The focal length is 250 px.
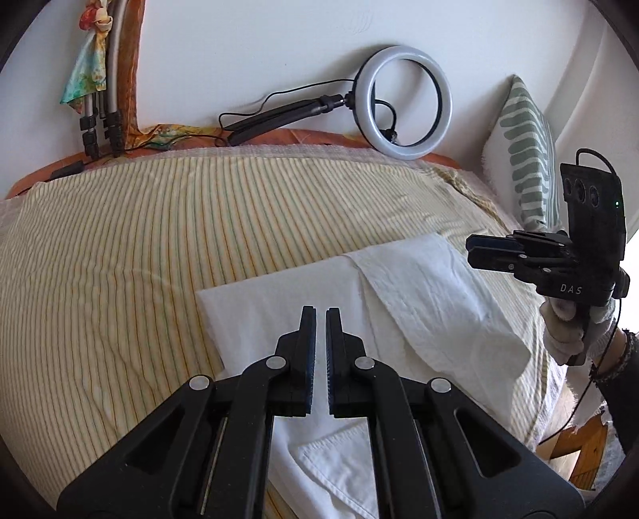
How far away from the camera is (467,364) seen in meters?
0.16

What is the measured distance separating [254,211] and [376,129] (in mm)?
299

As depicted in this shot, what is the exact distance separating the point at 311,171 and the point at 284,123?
10.5 centimetres

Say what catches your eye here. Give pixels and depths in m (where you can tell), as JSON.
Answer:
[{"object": "striped bed sheet", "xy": [120, 247], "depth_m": 0.170}, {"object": "ring light", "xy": [409, 102]}, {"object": "white garment", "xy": [423, 295], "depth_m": 0.190}, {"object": "striped pillow", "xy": [527, 151]}]

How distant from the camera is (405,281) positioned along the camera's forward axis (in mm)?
194

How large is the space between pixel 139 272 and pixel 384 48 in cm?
50.3

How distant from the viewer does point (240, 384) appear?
67mm

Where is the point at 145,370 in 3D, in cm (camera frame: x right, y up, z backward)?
(-11.7, -7.9, -12.1)

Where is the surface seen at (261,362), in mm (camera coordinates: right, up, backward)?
(-20, -39, -79)

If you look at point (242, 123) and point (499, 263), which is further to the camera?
point (242, 123)

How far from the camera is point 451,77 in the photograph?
41.9 cm

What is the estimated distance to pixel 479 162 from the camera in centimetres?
65.9

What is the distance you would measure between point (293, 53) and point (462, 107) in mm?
498

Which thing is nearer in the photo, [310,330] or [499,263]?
[310,330]

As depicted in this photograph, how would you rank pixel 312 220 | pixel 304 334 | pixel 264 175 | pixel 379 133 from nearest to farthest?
1. pixel 304 334
2. pixel 312 220
3. pixel 264 175
4. pixel 379 133

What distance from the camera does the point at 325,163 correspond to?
0.34m

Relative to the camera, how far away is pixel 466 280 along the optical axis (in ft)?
0.71

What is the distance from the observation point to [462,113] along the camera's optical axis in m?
0.53
